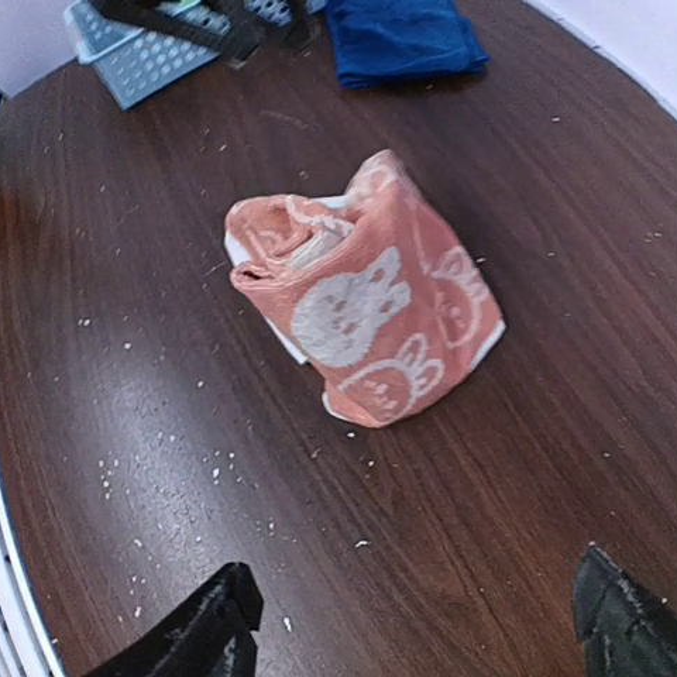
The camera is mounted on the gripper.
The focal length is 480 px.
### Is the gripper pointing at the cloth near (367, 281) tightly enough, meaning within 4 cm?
Yes

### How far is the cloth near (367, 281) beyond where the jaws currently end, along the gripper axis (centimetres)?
16.3

